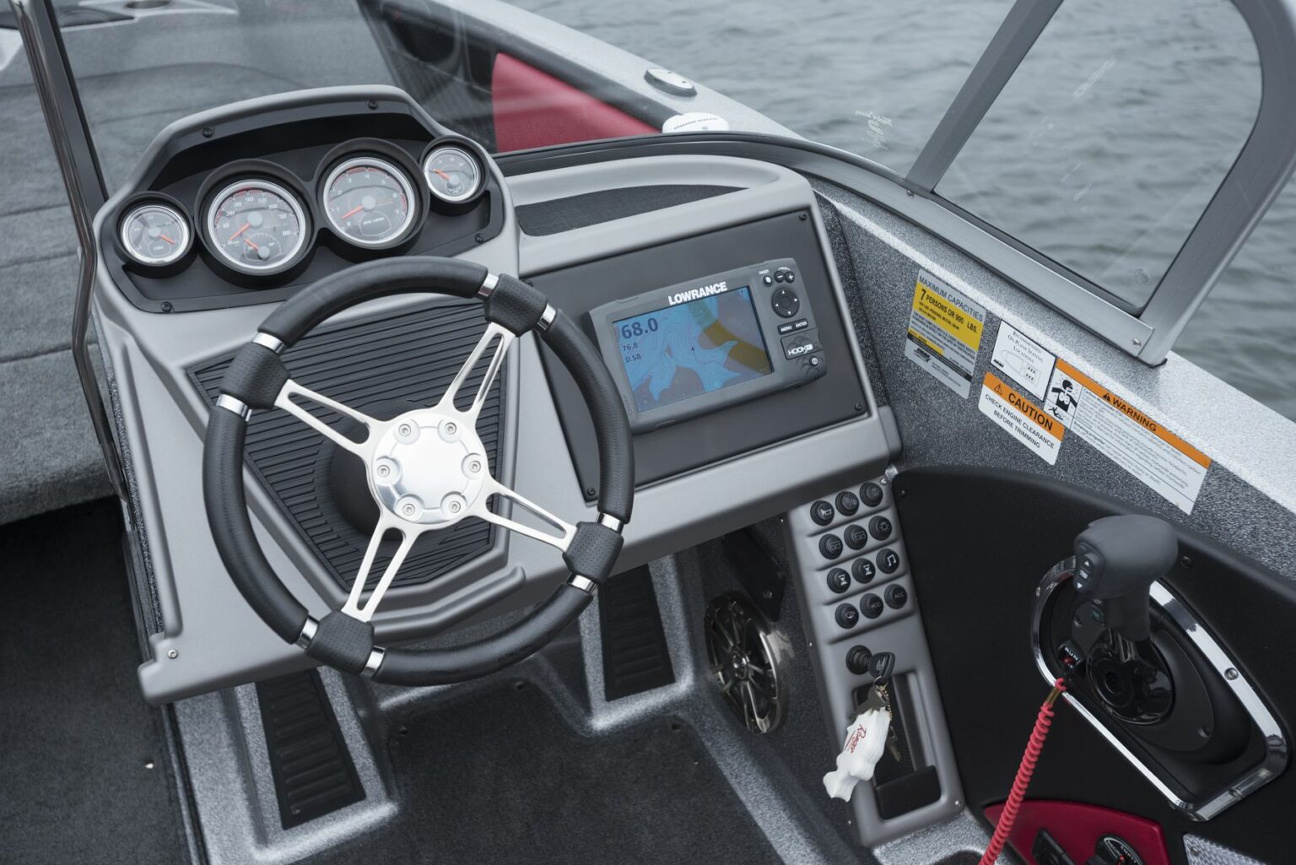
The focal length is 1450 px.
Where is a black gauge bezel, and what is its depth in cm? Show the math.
Pixel: (294, 166)
Opposite edges: (100, 236), (481, 147)
Span in the image = sqrt((481 - 100)^2 + (236 - 147)^2) = 391 px
Physical span ≈ 35.3 cm
Distance = focal length * physical span / span in the image = 1450 * 35.3 / 391 = 130.9 cm
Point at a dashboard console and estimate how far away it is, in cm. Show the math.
Pixel: (410, 353)
Opposite edges: (111, 372), (850, 327)
Span in the image = sqrt((850 - 111)^2 + (372 - 327)^2) = 740 px
Physical span ≈ 68.8 cm
Distance = focal length * physical span / span in the image = 1450 * 68.8 / 740 = 134.8 cm
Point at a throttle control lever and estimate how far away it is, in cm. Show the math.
Pixel: (1124, 568)
Opposite edges: (1120, 635), (1129, 514)
Span in the image = sqrt((1129 - 1120)^2 + (635 - 514)^2) = 121 px
Physical span ≈ 9.7 cm
Distance = focal length * physical span / span in the image = 1450 * 9.7 / 121 = 116.2 cm
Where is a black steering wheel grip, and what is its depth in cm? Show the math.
Pixel: (272, 377)
Opposite edges: (206, 498), (630, 440)
Span in the image = sqrt((630 - 206)^2 + (498 - 440)^2) = 428 px
Physical span ≈ 33.9 cm
Distance = focal length * physical span / span in the image = 1450 * 33.9 / 428 = 114.8 cm
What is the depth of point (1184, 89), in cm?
126.8
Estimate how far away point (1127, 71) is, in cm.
131.6
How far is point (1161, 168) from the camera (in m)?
1.290
